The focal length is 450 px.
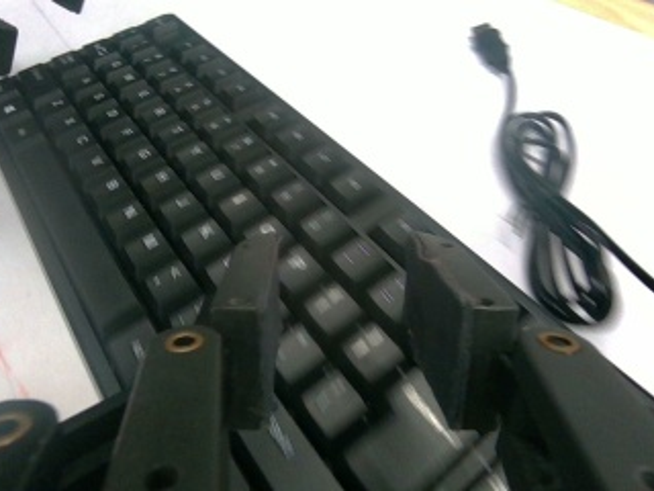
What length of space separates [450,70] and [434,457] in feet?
0.731

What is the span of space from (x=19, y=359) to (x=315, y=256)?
113 millimetres

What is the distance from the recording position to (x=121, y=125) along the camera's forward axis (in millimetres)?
203

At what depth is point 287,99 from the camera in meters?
0.247

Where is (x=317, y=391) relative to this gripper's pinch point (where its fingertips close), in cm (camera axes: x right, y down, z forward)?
(-0.6, 3.6, 1.5)

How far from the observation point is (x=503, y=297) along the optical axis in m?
0.076

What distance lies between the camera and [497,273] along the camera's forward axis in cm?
15.4

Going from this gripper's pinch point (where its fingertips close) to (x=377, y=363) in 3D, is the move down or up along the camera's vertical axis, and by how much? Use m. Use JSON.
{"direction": "down", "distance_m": 0.028}

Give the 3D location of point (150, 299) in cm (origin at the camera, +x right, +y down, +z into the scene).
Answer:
(-6.1, 1.9, 15.0)

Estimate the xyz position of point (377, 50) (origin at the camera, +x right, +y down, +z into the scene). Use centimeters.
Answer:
(3.1, -12.2, 28.0)

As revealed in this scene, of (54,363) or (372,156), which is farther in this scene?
(372,156)

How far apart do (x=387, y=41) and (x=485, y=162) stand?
0.118 m

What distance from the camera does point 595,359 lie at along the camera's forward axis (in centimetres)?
6.7

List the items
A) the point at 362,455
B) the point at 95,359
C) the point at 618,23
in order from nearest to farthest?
the point at 362,455
the point at 95,359
the point at 618,23

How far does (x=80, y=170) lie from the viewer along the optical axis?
0.608ft

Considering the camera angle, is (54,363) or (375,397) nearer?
(375,397)

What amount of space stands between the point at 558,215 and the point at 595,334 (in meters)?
0.047

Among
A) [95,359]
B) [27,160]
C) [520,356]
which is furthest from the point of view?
[27,160]

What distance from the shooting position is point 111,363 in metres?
0.137

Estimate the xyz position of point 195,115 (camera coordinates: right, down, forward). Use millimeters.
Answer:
(-62, -61, 206)

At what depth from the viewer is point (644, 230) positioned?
19.5 centimetres

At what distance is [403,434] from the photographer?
0.396ft

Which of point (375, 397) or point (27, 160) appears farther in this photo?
point (27, 160)

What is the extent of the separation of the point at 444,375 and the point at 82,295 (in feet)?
0.418

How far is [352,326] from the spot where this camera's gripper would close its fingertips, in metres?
0.034

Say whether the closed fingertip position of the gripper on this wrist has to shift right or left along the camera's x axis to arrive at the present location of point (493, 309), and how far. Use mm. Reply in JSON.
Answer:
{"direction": "right", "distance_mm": 24}

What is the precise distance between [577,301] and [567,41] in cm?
20.8
